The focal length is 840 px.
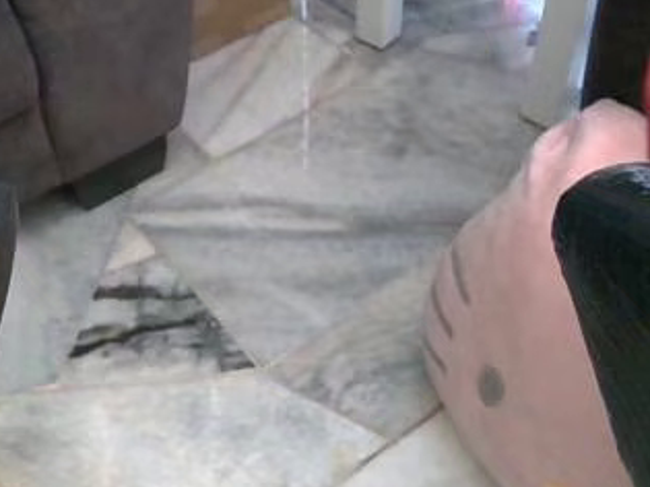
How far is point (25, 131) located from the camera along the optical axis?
2.845ft

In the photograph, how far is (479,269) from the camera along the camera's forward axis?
0.753 m

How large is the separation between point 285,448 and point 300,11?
722 mm

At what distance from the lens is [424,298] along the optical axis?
975 mm

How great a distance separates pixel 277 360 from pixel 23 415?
27.5 centimetres

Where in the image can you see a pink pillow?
[539, 339]

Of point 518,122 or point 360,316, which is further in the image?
point 518,122

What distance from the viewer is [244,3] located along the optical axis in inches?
48.04

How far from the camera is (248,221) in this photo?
3.415ft

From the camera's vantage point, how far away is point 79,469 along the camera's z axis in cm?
84.1

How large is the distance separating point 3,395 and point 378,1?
2.363ft

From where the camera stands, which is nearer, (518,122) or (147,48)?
(147,48)

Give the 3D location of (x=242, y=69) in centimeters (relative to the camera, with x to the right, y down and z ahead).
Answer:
(-12.4, -25.9, 121.8)

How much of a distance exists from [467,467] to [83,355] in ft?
1.364

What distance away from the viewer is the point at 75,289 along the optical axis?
0.972 meters

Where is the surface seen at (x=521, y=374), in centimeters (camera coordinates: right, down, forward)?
(15.5, 10.4, 71.7)

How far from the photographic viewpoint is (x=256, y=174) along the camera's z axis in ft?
3.575

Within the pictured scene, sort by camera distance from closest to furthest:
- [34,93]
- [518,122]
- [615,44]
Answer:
[615,44] → [34,93] → [518,122]
